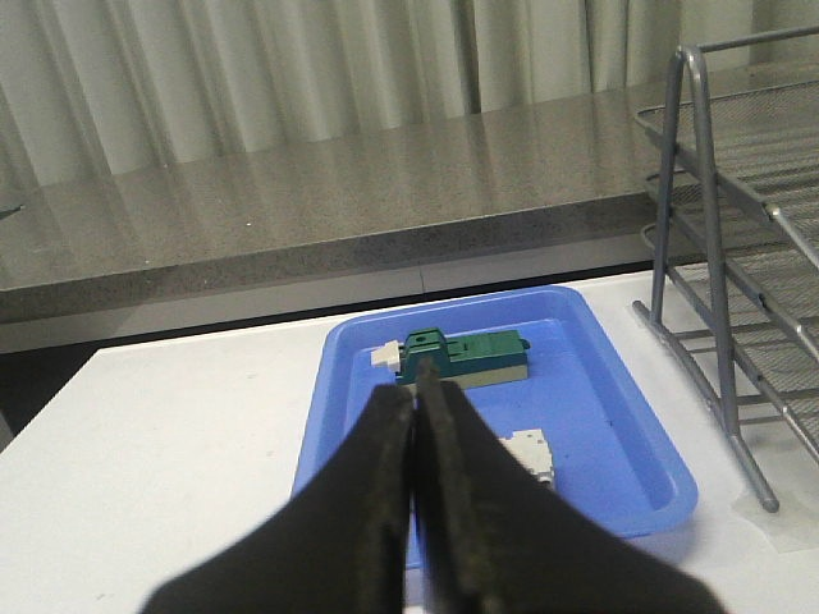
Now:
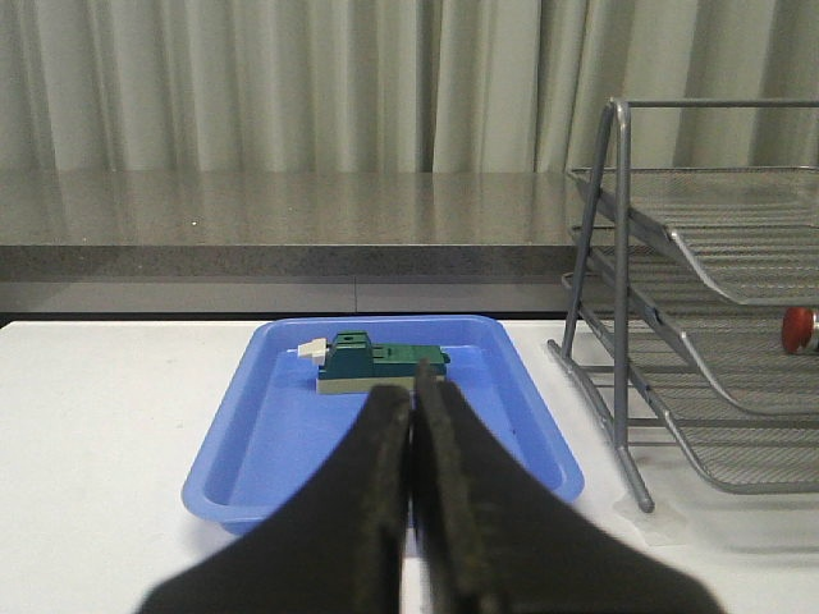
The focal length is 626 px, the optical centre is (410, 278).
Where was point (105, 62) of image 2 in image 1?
[134, 57]
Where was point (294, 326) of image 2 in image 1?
[365, 326]
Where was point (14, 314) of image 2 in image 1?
[93, 342]
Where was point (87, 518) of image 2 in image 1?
hidden
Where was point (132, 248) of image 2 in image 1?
[194, 265]
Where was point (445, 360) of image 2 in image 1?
[525, 346]
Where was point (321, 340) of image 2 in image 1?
[394, 343]
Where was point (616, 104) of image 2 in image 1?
[685, 52]
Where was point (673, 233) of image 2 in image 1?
[774, 212]
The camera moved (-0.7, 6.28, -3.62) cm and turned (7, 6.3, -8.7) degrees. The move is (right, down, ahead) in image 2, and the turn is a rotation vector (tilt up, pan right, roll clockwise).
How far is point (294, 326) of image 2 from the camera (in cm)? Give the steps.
Match in image 1: (365, 326)
Lens distortion: small
With the camera's turn undone = (365, 326) rotated by (-7, -6.3, 8.7) degrees = (281, 392)
Disparity in y = 392 − 326 = 66 px
Pixels from centre = 392 − 278 = 114 px
Depth = (focal length × move down − pixels from centre × move ahead) / disparity = (626 × 6.28 − 114 × (-3.62)) / 66 = (3931.28 − (-412.68)) / 66 = 4343.96 / 66 = 65.8 cm
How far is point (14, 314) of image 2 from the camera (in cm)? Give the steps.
Match in image 1: (93, 342)
Lens distortion: small
With the camera's turn undone = (93, 342) rotated by (-7, -6.3, 8.7) degrees = (-18, 369)
Disparity in y = 369 − 314 = 55 px
Pixels from centre = 369 − 278 = 91 px
Depth = (focal length × move down − pixels from centre × move ahead) / disparity = (626 × 6.28 − 91 × (-3.62)) / 55 = (3931.28 − (-329.42)) / 55 = 4260.7 / 55 = 77.5 cm
